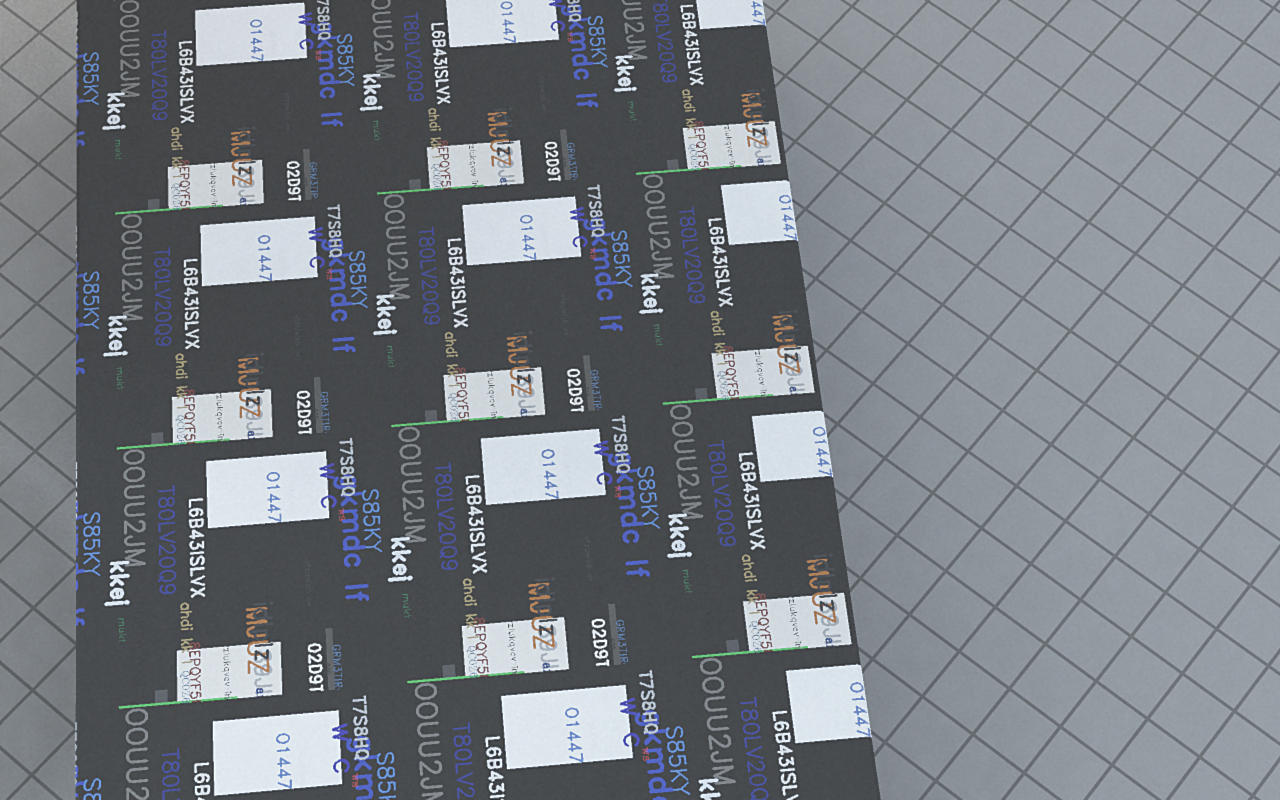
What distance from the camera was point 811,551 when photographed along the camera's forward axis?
507 millimetres

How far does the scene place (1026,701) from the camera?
1.835 ft

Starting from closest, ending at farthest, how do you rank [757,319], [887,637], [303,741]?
[303,741]
[757,319]
[887,637]

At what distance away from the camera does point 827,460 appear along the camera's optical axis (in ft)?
1.693

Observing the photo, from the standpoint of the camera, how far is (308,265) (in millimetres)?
535

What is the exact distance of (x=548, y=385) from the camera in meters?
0.523

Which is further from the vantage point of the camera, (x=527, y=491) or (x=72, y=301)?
(x=72, y=301)

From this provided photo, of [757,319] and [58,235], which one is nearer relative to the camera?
[757,319]

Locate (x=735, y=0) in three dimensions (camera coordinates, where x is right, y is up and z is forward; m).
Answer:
(0.022, 0.091, 0.568)

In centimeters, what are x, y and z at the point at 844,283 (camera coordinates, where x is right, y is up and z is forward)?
(5.0, 2.8, 60.7)

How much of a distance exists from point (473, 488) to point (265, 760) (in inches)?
2.75

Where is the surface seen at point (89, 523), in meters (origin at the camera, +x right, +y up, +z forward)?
(-0.111, -0.025, 0.507)

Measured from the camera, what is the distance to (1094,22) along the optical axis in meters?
0.643

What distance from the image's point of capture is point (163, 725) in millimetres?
488

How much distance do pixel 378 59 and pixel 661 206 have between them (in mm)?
73

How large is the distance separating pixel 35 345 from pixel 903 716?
0.729 ft

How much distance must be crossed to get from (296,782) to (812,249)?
0.659 ft

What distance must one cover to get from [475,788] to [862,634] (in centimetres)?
11.9

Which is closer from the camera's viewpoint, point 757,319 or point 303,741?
point 303,741

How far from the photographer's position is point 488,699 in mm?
491

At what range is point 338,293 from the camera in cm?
53.2

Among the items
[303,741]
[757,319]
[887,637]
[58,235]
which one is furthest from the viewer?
[58,235]
